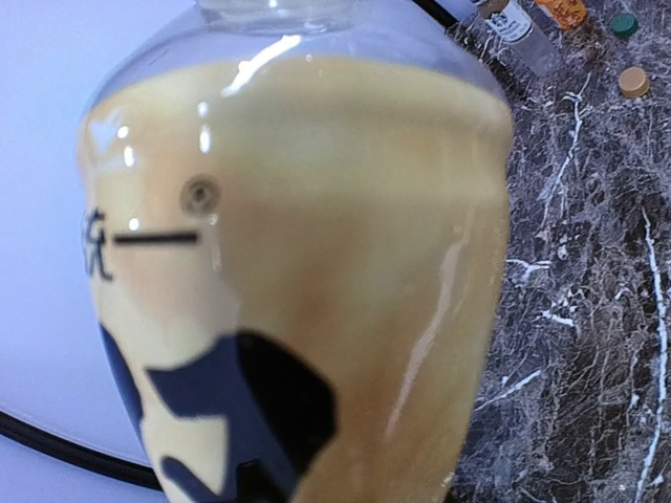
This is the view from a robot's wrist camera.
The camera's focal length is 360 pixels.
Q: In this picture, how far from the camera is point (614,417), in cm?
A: approximately 20.4 centimetres
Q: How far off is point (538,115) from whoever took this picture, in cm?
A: approximately 40.7 centimetres
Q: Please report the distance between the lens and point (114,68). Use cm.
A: approximately 48.8 centimetres
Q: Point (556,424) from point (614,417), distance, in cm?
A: approximately 5.7 centimetres
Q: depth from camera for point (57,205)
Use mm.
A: approximately 459 millimetres
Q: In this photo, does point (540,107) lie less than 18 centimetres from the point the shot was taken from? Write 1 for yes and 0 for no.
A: 0
